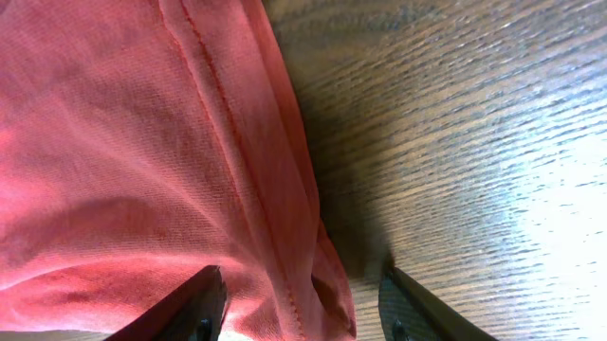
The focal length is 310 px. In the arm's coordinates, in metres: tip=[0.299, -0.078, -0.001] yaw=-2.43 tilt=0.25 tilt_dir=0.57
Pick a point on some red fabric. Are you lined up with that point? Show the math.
Red fabric: pixel (158, 186)
Going straight down, the gripper lands at: (300, 282)
Offset right in the picture: about -0.047 m
Offset up in the picture: about 0.026 m
Picture right, in the arm's axes = (cos(yaw), sin(yaw)) = (cos(-2.43), sin(-2.43)) = (-0.757, -0.653)
Picture up, in the arm's axes = (-sin(yaw), cos(yaw)) = (0.653, -0.757)
Move = offset right * picture right + offset up * picture up = -0.047 * (-0.757, -0.653) + 0.026 * (0.653, -0.757) = (0.053, 0.011) m
Target = tip + move = (0.299, -0.078) + (0.053, 0.011) = (0.352, -0.067) m
Distance to move = sqrt(0.053^2 + 0.011^2) = 0.054 m
Lined up (within 0.02 m)? 0.054 >= 0.02, so no
